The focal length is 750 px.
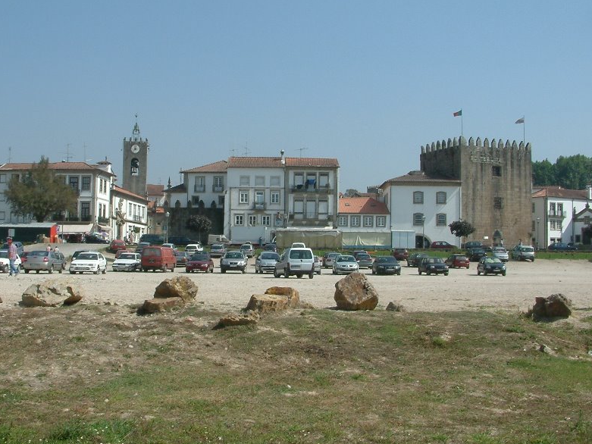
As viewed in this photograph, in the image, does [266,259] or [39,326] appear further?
[266,259]

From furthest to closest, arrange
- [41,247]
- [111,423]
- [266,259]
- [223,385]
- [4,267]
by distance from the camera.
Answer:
[41,247] → [266,259] → [4,267] → [223,385] → [111,423]

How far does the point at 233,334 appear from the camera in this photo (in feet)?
55.5

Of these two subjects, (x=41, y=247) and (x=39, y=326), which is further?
(x=41, y=247)

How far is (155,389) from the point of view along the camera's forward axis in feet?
41.4

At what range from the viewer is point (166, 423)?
10.1 metres

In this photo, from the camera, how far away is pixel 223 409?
11143 mm

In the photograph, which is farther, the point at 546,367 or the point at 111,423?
the point at 546,367

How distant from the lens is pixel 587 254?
79.5 metres

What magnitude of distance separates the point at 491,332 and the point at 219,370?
271 inches

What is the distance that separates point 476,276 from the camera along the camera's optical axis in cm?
5051

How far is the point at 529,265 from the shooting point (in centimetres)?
6888

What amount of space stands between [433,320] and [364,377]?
5.45 meters

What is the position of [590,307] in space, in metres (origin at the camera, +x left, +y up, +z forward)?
(-9.48, -2.75, 24.35)

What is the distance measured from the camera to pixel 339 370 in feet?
47.8

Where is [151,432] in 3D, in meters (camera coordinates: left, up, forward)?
(1.86, -2.70, 9.56)

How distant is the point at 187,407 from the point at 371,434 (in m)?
2.99

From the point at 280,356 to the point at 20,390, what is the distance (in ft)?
17.2

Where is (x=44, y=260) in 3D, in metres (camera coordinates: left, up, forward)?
(15.37, -2.34, 45.34)

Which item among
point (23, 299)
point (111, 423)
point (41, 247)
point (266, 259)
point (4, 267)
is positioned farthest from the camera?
point (41, 247)

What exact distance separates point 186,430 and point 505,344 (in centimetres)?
922

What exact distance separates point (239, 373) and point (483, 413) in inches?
190

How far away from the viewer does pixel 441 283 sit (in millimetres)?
39604
